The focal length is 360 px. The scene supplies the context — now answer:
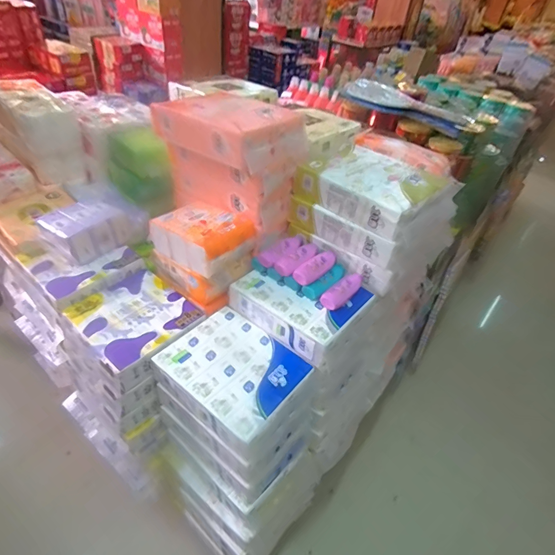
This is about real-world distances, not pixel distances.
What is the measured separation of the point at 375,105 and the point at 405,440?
5.176 ft

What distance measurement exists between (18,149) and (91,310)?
2.565 feet

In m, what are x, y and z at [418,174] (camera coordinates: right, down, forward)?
(0.422, -0.308, 1.090)

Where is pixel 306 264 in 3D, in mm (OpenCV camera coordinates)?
(81, -35, 1005)

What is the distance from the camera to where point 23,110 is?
119.2 centimetres

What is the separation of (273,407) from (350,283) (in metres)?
0.389

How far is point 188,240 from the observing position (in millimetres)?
937

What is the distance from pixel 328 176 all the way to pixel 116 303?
689mm

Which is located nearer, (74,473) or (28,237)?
(28,237)

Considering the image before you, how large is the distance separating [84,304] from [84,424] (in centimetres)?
35.3

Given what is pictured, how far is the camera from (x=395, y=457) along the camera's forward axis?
179.3cm

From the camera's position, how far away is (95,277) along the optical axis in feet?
3.416

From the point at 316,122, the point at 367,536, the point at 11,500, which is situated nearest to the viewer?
the point at 316,122

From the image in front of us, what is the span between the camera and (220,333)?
991 millimetres

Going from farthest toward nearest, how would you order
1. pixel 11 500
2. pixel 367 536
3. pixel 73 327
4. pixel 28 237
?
1. pixel 367 536
2. pixel 11 500
3. pixel 28 237
4. pixel 73 327

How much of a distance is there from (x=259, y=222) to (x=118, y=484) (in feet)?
4.128

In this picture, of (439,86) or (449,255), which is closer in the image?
(449,255)

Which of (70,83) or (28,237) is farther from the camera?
(70,83)

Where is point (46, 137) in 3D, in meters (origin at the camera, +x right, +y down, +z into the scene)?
(-0.751, -0.457, 1.189)

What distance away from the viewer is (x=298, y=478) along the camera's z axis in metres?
1.067

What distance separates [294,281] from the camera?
1015 mm

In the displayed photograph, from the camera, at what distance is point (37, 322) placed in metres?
1.108

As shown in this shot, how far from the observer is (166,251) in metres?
1.044
